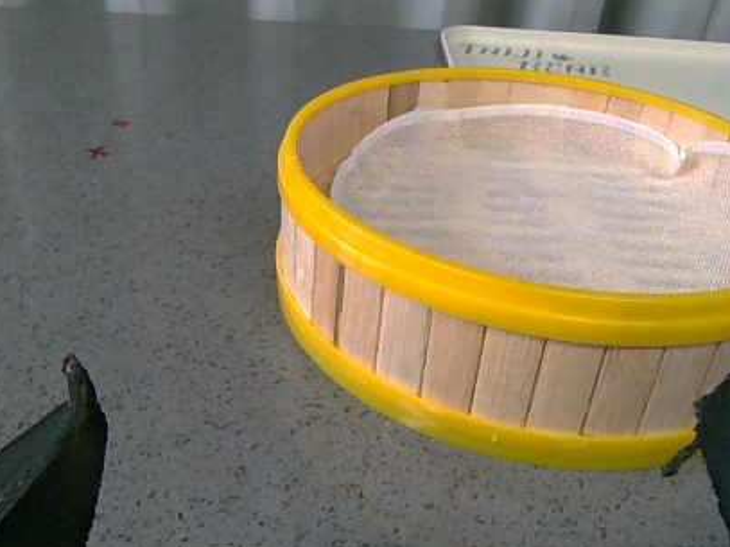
Prompt: For alignment with the steamer basket at [503, 366], what lateral step should the arm take in cm?
Response: Right: 4.3 centimeters.

Prompt: Compute the distance along the gripper's forward axis from the finger tips to the steamer basket at [503, 366]. I need it in cm.
Response: Around 9.6 centimeters.

